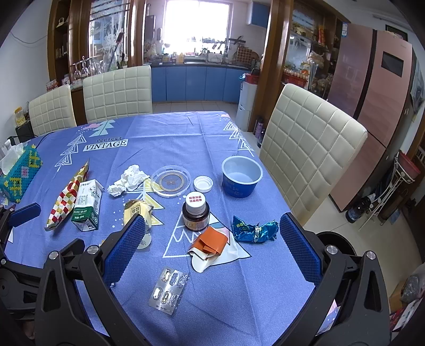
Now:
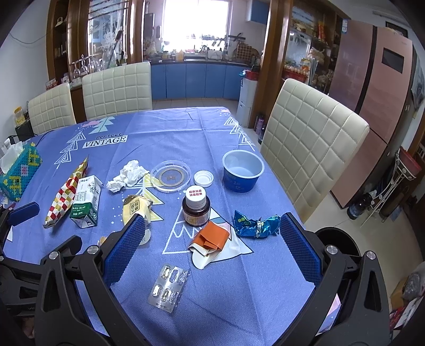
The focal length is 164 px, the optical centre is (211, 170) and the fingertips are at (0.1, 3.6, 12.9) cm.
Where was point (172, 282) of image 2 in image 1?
[172, 285]
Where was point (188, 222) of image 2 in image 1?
[188, 227]
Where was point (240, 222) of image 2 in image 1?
[238, 227]
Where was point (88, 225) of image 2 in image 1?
[89, 228]
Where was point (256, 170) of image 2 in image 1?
[255, 176]
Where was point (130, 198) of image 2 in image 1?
[131, 203]
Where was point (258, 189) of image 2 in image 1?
[256, 195]
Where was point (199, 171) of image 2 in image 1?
[198, 176]
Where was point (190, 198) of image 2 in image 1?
[189, 204]
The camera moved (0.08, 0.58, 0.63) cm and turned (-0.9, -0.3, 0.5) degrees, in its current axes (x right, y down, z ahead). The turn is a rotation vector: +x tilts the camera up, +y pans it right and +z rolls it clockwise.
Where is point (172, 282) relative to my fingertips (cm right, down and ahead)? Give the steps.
Match in image 1: (172, 285)
Lens distortion: too large to triangulate
Depth ≈ 19.2 cm
Right of the camera ≈ -5.7 cm
Down from the camera ≈ 16.1 cm
From the fingertips = (right, down, depth) - fingertips = (-5.7, 16.1, 19.2) - (0.1, 3.6, 12.9) = (-5.8, 12.5, 6.3) cm
Would the fingertips close on that exact spot? no
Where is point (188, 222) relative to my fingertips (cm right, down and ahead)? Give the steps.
Match in image 1: (188, 227)
Lens distortion: small
Corrected for the turn = (188, 227) rotated by (0.9, 0.3, -0.5) degrees = (189, 224)
Disparity in y = 224 - 222 = 2 px, too small to triangulate
Depth ≈ 26.3 cm
Right of the camera ≈ -3.8 cm
Down from the camera ≈ 8.7 cm
From the fingertips = (right, down, depth) - fingertips = (-3.8, 8.7, 26.3) - (0.1, 3.6, 12.9) = (-3.9, 5.1, 13.4) cm
Would the fingertips close on that exact spot? no
